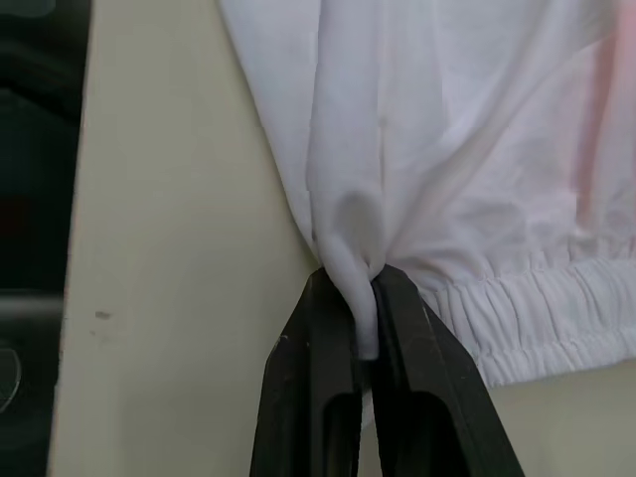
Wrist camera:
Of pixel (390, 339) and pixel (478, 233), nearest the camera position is pixel (390, 339).
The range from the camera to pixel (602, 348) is 90mm.
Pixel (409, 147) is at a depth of 93mm.
